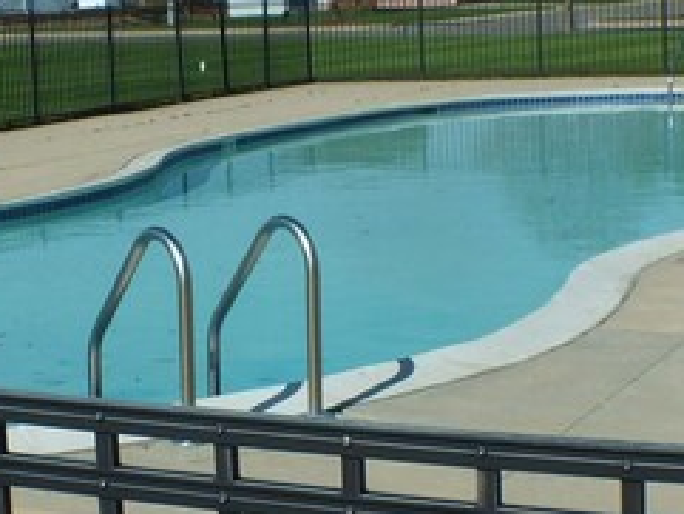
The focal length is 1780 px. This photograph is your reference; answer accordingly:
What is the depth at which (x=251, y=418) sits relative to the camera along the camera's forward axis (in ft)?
8.86

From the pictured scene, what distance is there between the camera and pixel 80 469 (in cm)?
291

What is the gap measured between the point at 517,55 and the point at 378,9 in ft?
100

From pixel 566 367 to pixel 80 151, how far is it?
14262 mm

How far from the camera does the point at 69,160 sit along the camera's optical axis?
71.2ft

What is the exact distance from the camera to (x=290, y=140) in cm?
2564

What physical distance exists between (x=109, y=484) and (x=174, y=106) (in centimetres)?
2715

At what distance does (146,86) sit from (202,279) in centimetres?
1944

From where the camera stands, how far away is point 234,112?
28250 mm

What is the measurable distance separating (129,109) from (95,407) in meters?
26.3

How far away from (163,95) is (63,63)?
11.8m

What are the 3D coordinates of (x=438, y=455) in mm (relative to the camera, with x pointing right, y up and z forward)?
(138, -285, 2570)

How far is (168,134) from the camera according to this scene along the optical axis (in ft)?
81.2

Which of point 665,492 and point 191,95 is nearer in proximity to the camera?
point 665,492

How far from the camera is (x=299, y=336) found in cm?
1262

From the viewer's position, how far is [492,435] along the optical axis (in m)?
2.54

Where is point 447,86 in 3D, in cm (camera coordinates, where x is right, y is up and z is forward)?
(188, 306, 3220)

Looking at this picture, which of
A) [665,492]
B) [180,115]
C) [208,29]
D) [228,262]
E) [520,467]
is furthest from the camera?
[208,29]

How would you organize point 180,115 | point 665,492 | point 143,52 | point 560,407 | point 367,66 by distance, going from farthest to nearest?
point 143,52
point 367,66
point 180,115
point 560,407
point 665,492

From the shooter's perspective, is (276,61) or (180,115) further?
(276,61)

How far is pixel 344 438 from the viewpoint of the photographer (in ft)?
8.73

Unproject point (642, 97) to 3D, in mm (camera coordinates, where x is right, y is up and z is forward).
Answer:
(4844, 2566, 29142)

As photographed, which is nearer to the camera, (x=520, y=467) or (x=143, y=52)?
(x=520, y=467)
